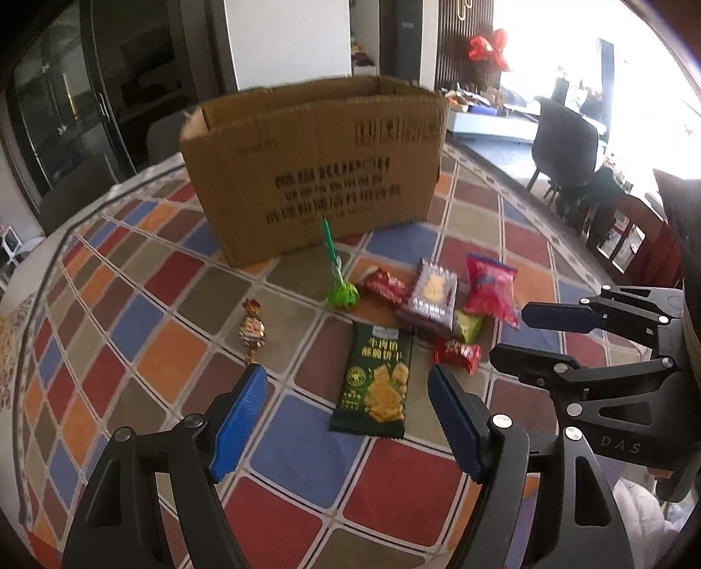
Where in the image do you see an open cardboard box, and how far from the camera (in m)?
[315,170], 0.204 m

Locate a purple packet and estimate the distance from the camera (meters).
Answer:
(431,293), 0.212 meters

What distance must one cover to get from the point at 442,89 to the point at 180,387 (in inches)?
106.58

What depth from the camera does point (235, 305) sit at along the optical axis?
0.786ft

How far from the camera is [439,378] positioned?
0.325 feet

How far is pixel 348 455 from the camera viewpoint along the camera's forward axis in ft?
0.535

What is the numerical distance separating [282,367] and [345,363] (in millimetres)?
50

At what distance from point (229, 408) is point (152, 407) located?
0.176 meters

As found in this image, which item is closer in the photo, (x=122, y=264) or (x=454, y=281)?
(x=454, y=281)

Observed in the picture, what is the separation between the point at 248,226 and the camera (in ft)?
0.740

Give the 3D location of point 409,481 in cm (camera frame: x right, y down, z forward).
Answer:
(4.2, 12.5, 14.9)

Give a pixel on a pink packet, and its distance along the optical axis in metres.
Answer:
[488,291], 0.207 metres

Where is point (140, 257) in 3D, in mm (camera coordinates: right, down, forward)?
(-288, -56, 292)

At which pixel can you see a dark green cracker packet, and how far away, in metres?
[374,381], 0.184 metres

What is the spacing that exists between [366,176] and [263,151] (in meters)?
0.094

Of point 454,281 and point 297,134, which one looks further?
point 454,281

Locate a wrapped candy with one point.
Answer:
[252, 330]

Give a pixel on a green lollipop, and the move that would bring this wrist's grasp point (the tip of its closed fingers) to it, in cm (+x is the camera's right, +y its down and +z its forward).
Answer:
[339,289], offset (-0.6, -4.2, 8.7)

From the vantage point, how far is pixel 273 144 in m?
0.173

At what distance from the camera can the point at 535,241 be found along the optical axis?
0.282m

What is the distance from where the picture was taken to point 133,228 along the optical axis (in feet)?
1.110

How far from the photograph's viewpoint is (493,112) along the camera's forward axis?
69.03 inches

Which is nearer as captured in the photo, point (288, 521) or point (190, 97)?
point (288, 521)
